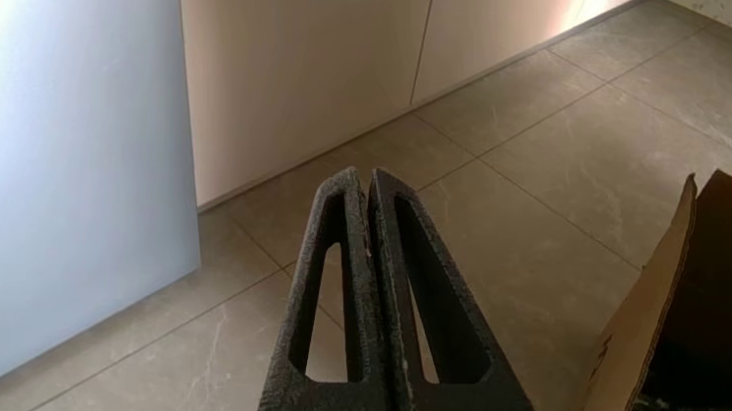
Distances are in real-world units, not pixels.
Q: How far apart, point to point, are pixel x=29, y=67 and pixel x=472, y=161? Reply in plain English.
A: Best guess: 1.031 meters.
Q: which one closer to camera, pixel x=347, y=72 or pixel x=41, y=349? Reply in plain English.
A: Pixel x=41, y=349, by the look of it.
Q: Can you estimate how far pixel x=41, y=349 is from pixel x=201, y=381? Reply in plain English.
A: Somewhere around 0.270 meters.
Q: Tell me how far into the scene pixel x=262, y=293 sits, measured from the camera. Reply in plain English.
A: 1.185 meters from the camera.
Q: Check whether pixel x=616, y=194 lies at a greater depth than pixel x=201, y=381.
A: Yes.
